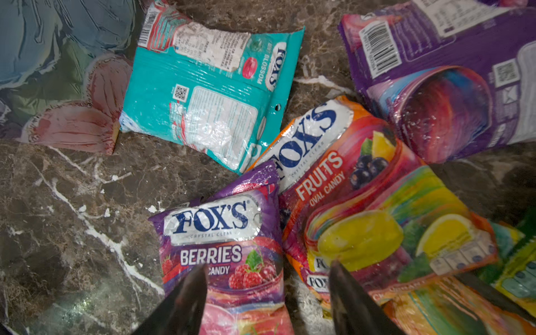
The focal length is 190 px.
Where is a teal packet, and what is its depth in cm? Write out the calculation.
Location: (207, 97)
Edge pixels: (133, 68), (286, 104)
Size in the image = √((286 − 133)² + (104 − 68)²) = 157 px
Real size ≈ 14.2 cm
Depth = focal length × real size / size in the image = 190 × 14.2 / 157 = 17.2 cm
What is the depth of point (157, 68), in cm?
16.5
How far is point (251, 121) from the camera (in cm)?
16.8
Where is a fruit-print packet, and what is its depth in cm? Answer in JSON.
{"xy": [369, 210], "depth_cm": 11.6}
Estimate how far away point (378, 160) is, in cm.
11.4
